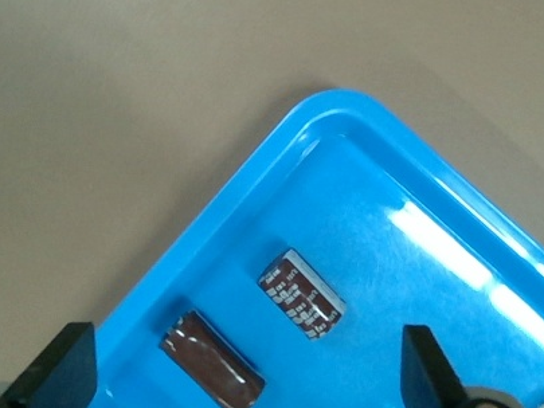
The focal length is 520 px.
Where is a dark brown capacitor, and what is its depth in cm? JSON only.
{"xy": [191, 344], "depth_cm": 28.7}
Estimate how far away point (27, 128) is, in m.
0.315
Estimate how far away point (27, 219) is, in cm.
31.5
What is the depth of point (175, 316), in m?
0.315
